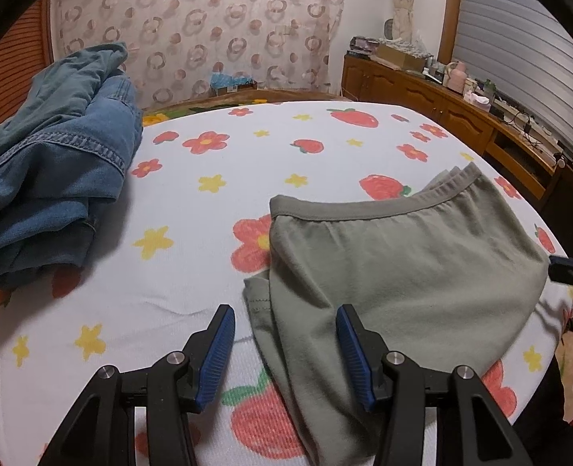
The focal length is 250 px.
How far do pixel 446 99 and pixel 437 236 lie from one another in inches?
58.40

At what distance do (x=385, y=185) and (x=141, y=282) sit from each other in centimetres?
21.7

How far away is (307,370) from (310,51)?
86.55 inches

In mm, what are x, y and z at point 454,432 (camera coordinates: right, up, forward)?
(49, -55, 41)

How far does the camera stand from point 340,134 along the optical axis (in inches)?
11.44

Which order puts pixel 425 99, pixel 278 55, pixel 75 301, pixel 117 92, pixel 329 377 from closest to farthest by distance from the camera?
pixel 329 377, pixel 75 301, pixel 117 92, pixel 425 99, pixel 278 55

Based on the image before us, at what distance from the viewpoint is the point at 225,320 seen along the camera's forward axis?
10.4 centimetres

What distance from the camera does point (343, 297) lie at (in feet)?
0.42

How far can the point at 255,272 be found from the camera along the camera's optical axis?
0.482 feet

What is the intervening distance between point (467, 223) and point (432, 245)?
53 mm

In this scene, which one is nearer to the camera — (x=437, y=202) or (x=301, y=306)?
(x=301, y=306)

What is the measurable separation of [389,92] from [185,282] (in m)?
1.89

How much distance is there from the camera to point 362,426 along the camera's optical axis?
0.263ft

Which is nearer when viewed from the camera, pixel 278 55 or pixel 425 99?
pixel 425 99

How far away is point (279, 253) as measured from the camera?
0.14 metres

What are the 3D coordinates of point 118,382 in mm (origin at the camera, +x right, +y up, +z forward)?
(-56, -47, 57)

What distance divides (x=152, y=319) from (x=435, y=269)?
0.18 metres

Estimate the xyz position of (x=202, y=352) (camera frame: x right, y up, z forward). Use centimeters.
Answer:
(-3.0, -4.2, 7.8)

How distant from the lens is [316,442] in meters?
0.08

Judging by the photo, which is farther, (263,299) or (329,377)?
(263,299)

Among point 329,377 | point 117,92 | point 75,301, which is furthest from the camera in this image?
point 117,92

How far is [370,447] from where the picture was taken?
0.239ft

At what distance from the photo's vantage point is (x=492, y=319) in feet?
0.38
